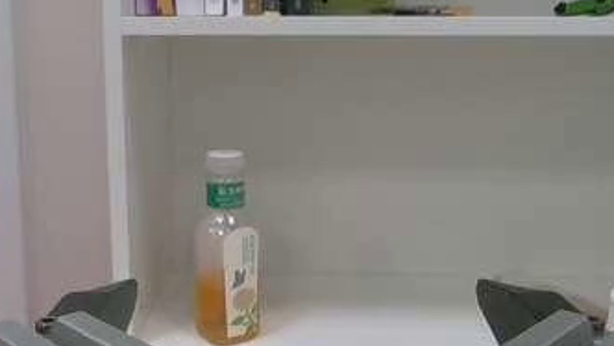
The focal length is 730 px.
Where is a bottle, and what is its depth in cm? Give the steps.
Location: (224, 241)
Endpoints: (224, 150), (229, 344)
Size in the image = sqrt((229 - 224)^2 + (344 - 150)^2) = 194 px
Actual size ≈ 20.7 cm
Distance = focal length * actual size / size in the image = 730 * 20.7 / 194 = 77.9 cm
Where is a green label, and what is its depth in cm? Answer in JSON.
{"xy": [224, 195], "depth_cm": 76.6}
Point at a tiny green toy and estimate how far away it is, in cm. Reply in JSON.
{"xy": [607, 0], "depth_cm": 81.6}
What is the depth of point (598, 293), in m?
0.916
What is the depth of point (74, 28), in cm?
97.9
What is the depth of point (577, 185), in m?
0.964
